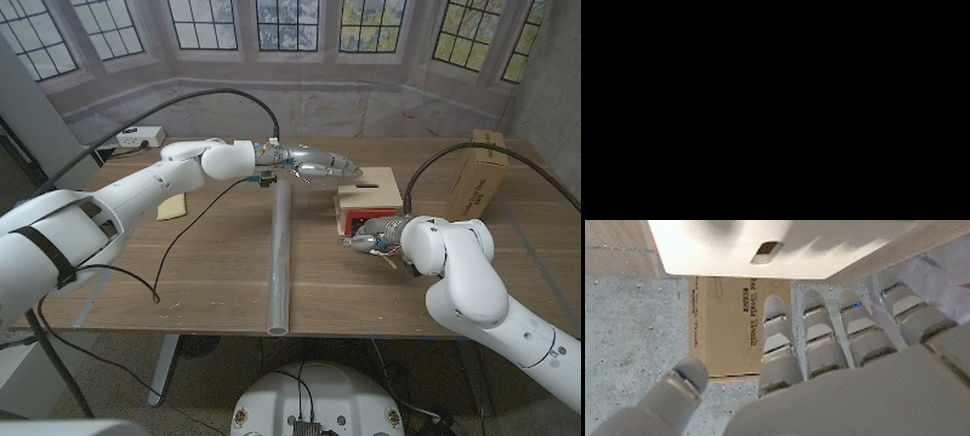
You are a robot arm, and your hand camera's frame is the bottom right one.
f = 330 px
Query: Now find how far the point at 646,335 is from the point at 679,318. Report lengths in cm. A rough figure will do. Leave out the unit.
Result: 8
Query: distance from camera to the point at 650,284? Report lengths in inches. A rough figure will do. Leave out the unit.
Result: 32
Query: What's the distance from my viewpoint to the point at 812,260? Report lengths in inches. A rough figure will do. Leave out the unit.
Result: 10
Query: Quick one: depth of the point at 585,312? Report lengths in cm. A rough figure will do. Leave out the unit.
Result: 77
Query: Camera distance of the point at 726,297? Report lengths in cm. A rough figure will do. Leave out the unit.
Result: 46
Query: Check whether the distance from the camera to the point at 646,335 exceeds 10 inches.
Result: Yep
